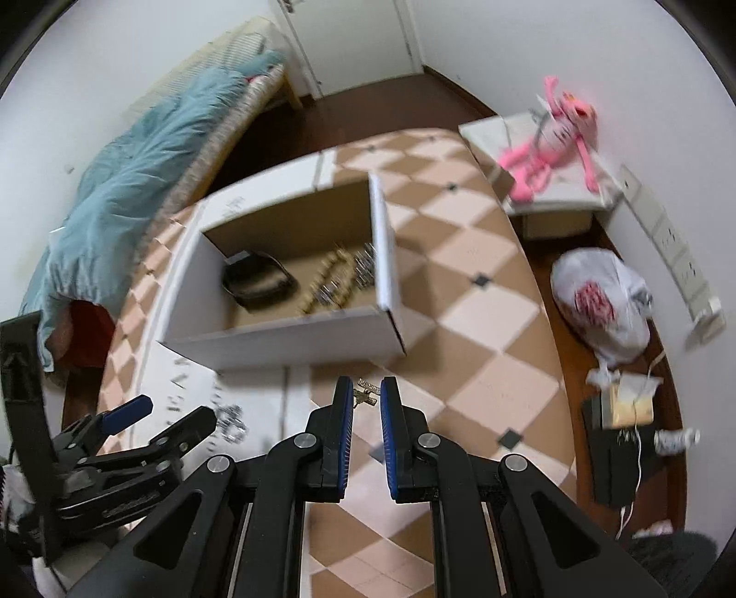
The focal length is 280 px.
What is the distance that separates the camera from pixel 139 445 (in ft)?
0.724

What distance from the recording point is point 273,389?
0.704ft

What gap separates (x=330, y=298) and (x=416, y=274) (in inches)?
2.88

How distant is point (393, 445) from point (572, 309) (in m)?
0.596

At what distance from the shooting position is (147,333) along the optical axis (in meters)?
0.299

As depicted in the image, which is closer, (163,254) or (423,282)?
(423,282)

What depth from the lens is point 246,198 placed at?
37.3 centimetres

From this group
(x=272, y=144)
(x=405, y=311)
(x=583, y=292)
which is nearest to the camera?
(x=405, y=311)

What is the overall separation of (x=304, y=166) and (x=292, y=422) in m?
0.344

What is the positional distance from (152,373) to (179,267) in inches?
6.30

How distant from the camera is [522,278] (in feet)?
0.658

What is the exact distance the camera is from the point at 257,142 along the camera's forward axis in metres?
1.634

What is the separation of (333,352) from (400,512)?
11.8cm

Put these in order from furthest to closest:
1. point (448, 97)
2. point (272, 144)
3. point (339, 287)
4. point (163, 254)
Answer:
point (272, 144) > point (448, 97) > point (163, 254) > point (339, 287)

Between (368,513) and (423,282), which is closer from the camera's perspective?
(368,513)

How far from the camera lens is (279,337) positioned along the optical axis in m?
0.167

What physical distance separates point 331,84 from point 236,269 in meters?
2.354

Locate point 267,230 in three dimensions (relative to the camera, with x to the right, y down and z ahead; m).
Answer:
(-0.091, -0.076, 0.242)

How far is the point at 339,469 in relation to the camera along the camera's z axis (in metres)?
0.071

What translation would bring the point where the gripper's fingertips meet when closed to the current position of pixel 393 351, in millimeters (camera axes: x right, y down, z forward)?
(17, -10, 62)

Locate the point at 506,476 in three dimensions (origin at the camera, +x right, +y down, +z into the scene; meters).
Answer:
(0.038, 0.045, 0.061)

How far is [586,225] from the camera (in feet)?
1.880

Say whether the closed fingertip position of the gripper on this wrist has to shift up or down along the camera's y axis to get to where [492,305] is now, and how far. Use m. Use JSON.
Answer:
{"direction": "up", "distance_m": 0.042}

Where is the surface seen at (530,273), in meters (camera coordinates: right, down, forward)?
(0.134, -0.032, 0.203)

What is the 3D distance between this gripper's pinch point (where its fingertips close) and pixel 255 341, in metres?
0.085

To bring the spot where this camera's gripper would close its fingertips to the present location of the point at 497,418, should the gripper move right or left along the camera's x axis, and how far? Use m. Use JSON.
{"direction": "right", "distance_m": 0.084}
